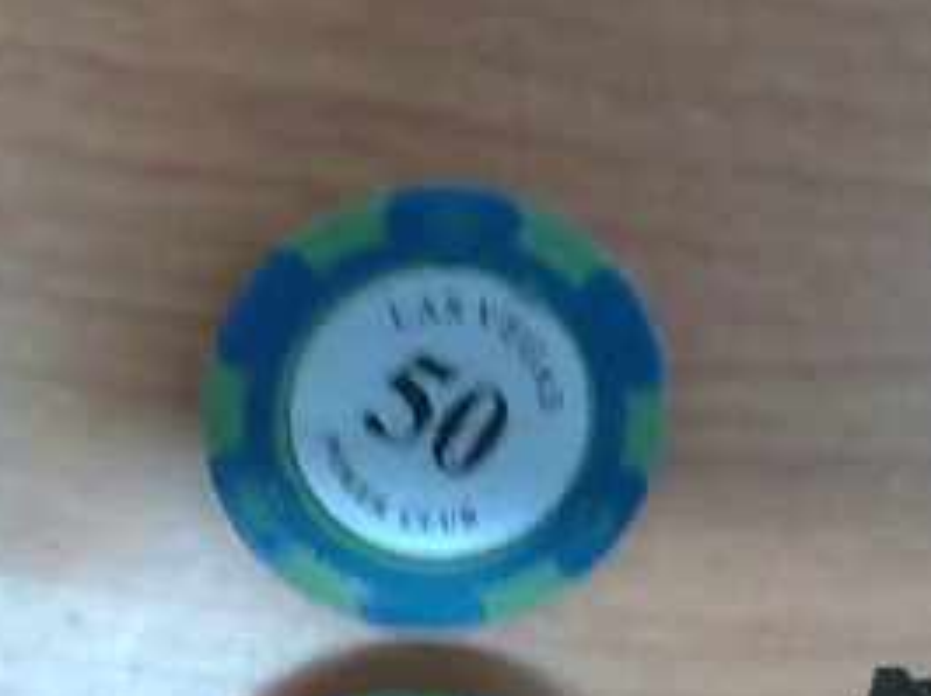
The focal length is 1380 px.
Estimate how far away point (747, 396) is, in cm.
12.2
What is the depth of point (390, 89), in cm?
11.5
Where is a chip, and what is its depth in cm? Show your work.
Position in the image: (432, 393)
Edge pixels: (208, 407), (663, 407)
Span in the image = 663 − 208 = 455 px
Physical span ≈ 3.9 cm
Distance from the camera = focal length × physical span ÷ span in the image = 1380 × 3.9 ÷ 455 = 11.8 cm
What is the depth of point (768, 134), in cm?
11.7
